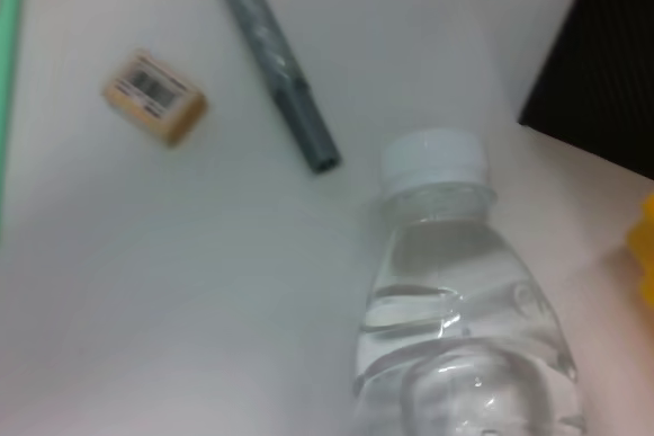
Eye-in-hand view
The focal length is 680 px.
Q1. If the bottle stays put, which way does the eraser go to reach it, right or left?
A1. right

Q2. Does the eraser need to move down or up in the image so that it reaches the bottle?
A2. down

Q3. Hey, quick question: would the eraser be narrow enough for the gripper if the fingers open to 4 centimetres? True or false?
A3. true

